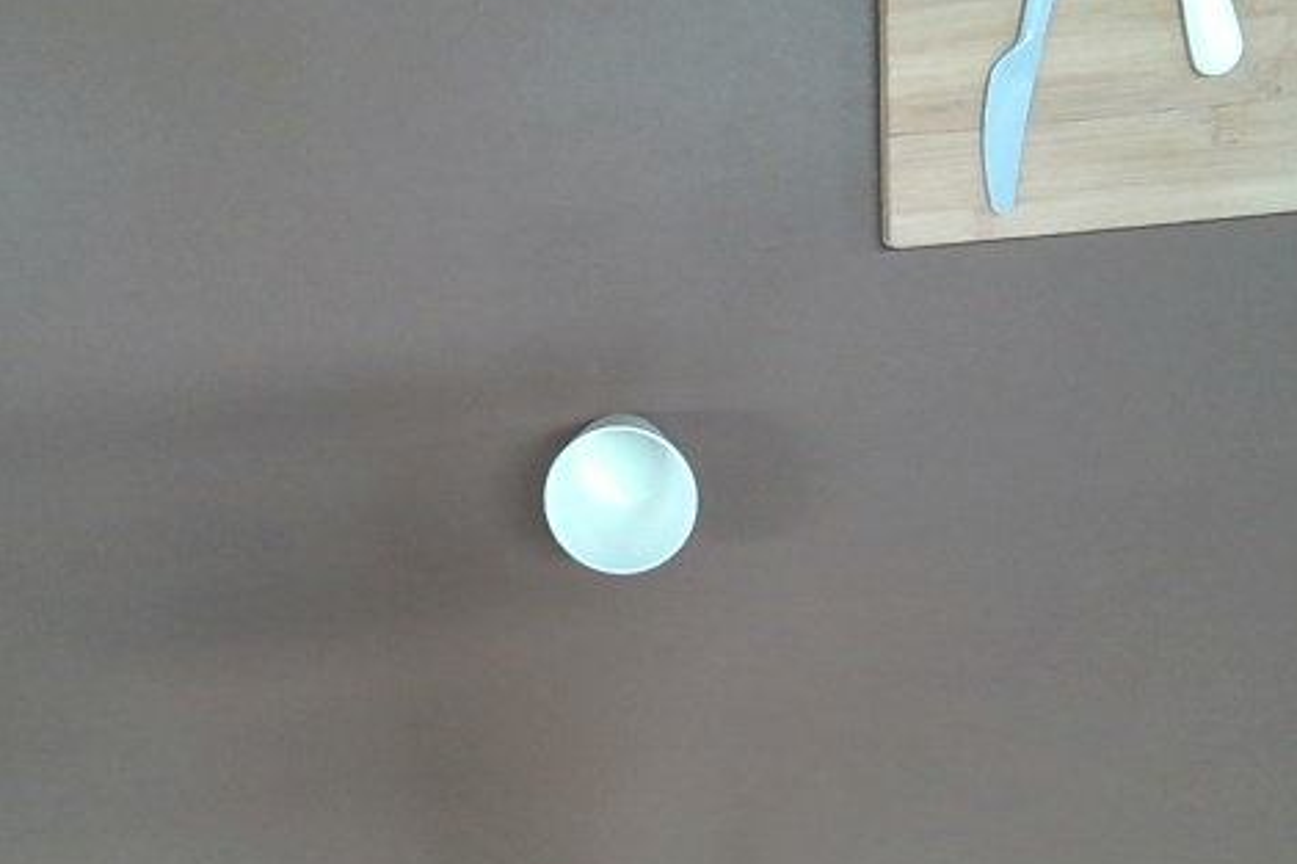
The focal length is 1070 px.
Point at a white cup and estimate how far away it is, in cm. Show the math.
Pixel: (622, 492)
Edge pixels: (567, 445), (675, 552)
Span in the image = √((675 − 567)² + (552 − 445)²) = 152 px
Actual span ≈ 7.8 cm
Depth = focal length × actual span / span in the image = 1070 × 7.8 / 152 = 54.9 cm
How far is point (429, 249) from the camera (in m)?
0.578
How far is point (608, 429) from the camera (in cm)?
52.6
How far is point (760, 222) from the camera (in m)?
0.567
